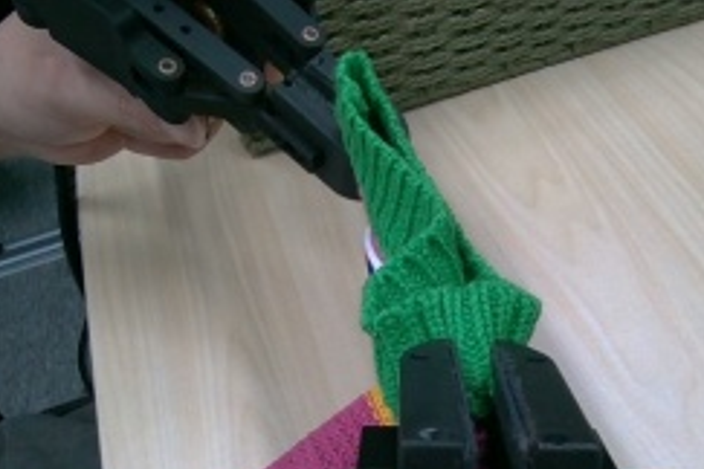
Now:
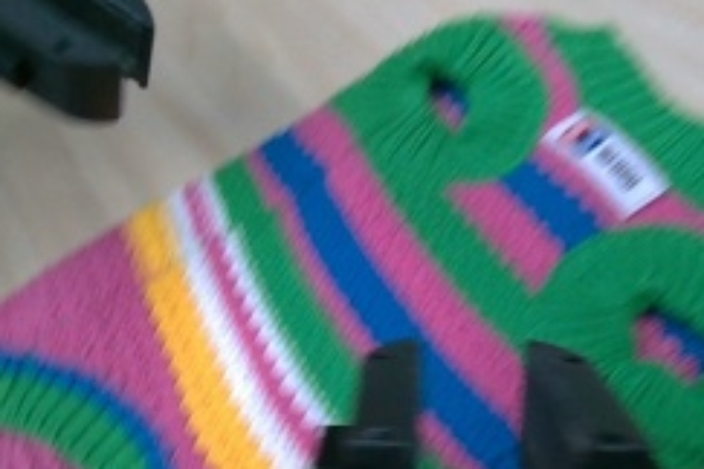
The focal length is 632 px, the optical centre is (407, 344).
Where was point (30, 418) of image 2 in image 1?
hidden
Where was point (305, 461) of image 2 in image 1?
out of view
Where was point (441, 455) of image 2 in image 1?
out of view
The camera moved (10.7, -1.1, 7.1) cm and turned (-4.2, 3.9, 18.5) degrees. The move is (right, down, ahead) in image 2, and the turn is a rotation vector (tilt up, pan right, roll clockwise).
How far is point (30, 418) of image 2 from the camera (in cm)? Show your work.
Match in image 1: hidden, so can't triangulate
Depth by eye ≈ 19.5 cm
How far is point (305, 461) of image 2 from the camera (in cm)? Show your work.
Match in image 1: out of view, so can't triangulate
Depth by eye ≈ 17.0 cm
